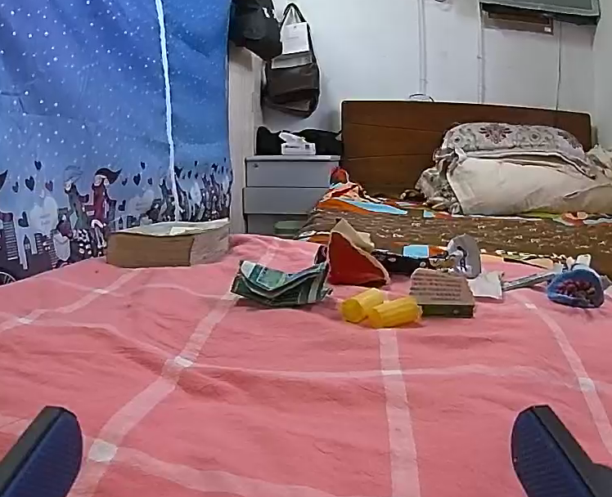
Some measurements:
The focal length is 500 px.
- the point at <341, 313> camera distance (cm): 32
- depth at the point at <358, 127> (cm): 267
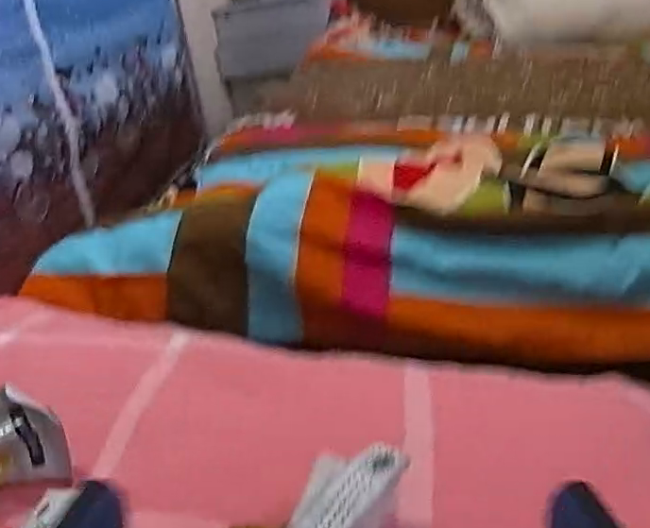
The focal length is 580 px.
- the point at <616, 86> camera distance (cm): 107
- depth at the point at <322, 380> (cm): 21
